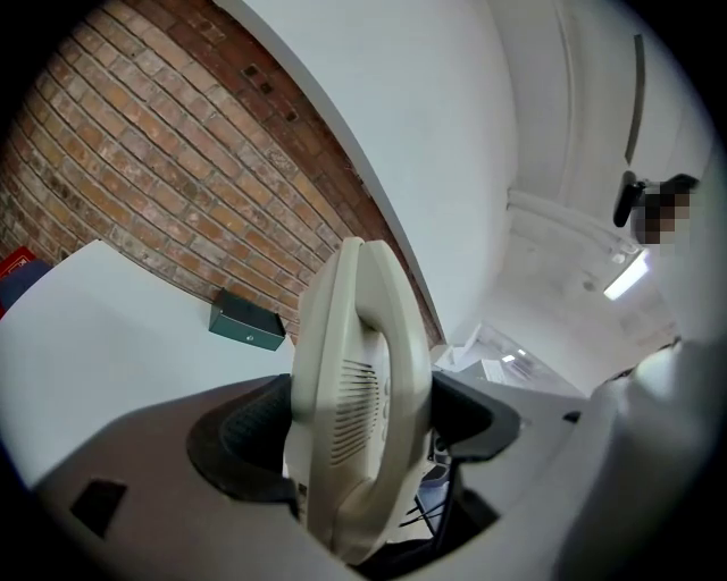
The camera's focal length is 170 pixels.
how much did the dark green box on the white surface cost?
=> Can't tell its price from the photo.
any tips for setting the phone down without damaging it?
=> Lower it gently onto a flat surface and keep the handset from slipping off its base.
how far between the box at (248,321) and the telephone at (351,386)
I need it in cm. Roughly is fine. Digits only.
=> 53
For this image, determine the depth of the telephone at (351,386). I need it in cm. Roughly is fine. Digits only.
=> 9
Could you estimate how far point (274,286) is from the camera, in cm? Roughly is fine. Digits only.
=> 61
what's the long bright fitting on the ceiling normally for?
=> It's a light, used to illuminate the room.
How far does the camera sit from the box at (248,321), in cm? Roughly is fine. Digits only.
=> 48
